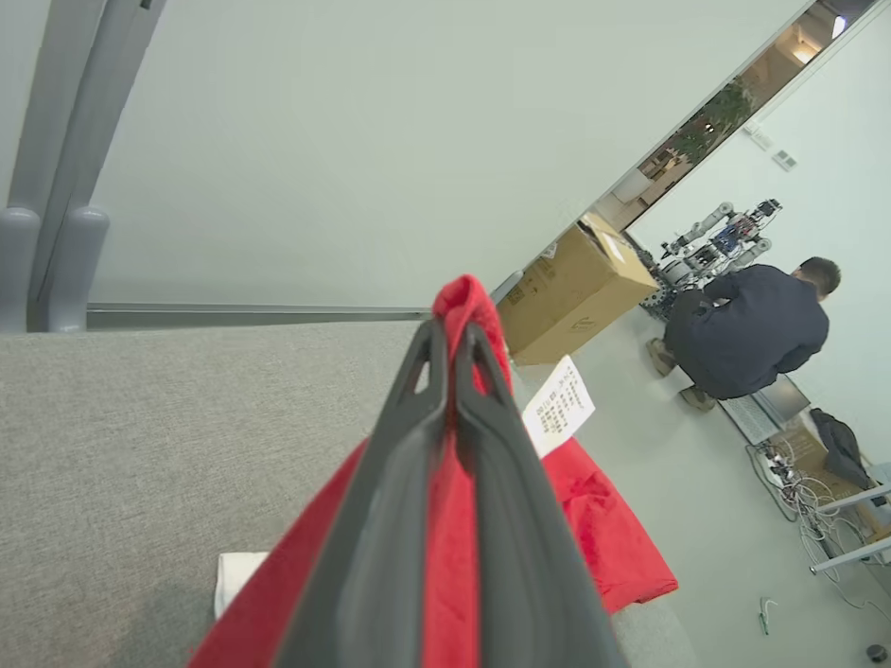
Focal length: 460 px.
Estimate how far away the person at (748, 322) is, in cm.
211.1
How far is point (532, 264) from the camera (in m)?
1.227
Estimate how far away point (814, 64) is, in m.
2.994
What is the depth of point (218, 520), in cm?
23.9
